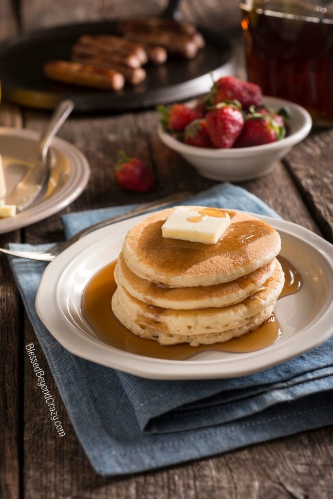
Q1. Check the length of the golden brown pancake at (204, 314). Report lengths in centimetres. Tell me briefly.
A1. Estimated 10.2 cm.

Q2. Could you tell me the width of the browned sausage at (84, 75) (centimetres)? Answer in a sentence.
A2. I'd estimate 2.3 cm.

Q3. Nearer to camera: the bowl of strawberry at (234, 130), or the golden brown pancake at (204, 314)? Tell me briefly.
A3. Going with the golden brown pancake.

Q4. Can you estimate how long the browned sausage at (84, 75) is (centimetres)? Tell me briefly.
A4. Looks like 8.7 cm.

